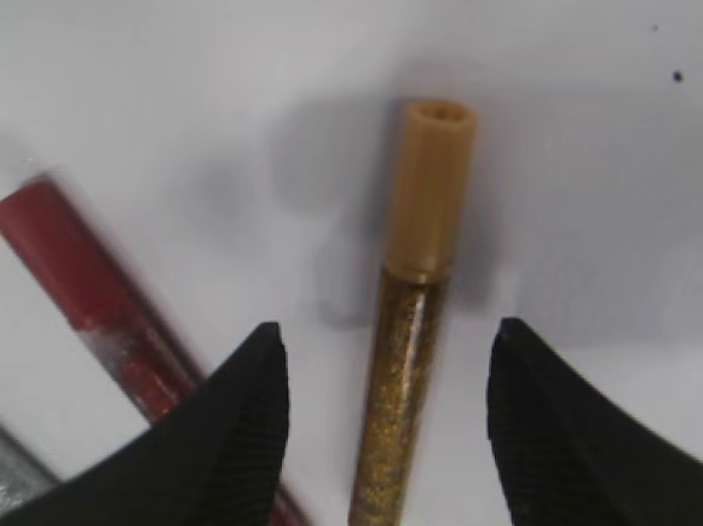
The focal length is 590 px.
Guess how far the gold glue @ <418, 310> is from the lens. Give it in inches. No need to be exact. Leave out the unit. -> 5
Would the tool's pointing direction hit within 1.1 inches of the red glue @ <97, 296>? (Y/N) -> N.
